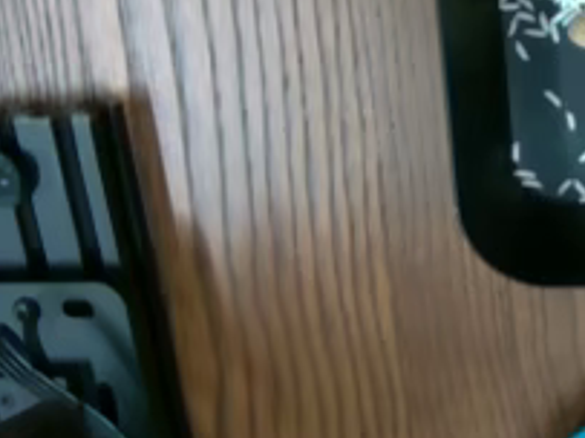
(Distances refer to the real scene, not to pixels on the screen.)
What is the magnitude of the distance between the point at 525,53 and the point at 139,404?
0.176 meters

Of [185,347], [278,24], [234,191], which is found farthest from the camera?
[185,347]

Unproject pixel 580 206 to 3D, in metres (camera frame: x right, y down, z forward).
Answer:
(0.089, -0.003, 0.285)

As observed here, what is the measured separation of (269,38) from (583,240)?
11.7 cm

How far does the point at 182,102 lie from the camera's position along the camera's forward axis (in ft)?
1.064

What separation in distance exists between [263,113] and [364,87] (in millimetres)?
36

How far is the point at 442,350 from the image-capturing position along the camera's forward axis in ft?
1.072

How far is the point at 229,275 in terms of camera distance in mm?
345

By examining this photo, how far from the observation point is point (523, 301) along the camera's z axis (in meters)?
0.309

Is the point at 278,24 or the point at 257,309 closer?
the point at 278,24

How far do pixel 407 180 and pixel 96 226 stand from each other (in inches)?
3.98

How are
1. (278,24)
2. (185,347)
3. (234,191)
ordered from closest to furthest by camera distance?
(278,24) → (234,191) → (185,347)

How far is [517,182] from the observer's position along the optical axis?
0.945 feet

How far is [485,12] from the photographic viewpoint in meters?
0.262

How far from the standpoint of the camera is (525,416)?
325 mm

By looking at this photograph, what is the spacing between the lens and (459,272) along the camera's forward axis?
31.3cm

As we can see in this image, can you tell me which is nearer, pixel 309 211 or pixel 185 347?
pixel 309 211

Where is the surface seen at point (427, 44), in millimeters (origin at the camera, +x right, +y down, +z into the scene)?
(41, -53, 287)

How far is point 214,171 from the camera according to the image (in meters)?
0.330

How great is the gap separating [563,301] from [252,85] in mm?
124

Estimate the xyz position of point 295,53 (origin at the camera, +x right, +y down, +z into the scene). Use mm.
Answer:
(1, -52, 304)

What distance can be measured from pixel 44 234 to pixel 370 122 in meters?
0.114
